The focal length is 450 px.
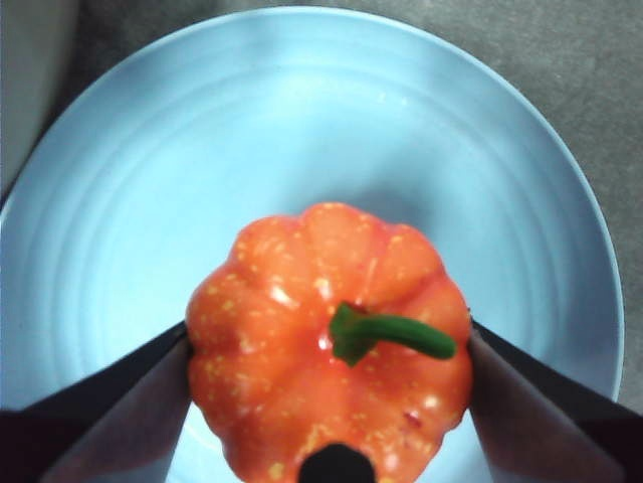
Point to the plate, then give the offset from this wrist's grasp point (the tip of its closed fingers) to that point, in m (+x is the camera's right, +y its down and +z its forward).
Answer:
(302,121), offset (-0.010, -0.070, 0.036)

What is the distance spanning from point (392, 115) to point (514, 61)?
0.053 meters

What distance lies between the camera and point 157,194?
6.66 inches

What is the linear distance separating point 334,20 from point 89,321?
0.137 meters

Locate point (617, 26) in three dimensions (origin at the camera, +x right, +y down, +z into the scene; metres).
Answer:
(0.110, -0.082, 0.173)

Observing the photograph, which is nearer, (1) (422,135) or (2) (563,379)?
(2) (563,379)

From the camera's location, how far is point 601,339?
145mm

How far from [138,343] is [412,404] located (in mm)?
114

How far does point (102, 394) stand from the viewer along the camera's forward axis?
85 millimetres

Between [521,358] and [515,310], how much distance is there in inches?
2.55

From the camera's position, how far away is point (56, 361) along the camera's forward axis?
0.160 meters

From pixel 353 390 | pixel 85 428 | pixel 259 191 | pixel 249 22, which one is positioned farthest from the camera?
pixel 259 191

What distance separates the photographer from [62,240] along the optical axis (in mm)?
162

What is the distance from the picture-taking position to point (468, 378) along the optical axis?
113mm

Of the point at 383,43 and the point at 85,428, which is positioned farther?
the point at 383,43

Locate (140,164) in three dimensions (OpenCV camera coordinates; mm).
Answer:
(-69, -28, 166)

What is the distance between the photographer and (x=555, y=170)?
14.9cm

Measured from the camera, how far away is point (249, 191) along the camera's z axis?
17.0cm

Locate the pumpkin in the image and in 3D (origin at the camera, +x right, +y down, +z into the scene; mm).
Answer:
[332, 342], at (1, 23, 102)
